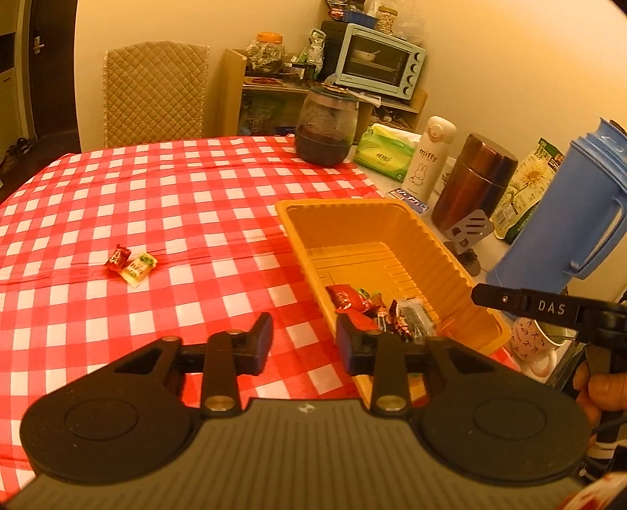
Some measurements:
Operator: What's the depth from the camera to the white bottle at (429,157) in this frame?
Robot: 52.4 cm
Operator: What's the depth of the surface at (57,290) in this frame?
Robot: 25.8 cm
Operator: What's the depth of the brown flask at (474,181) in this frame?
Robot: 44.9 cm
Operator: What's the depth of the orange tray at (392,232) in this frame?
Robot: 44.4 cm
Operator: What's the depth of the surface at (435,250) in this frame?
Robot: 37.6 cm
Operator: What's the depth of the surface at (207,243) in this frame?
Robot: 37.4 cm
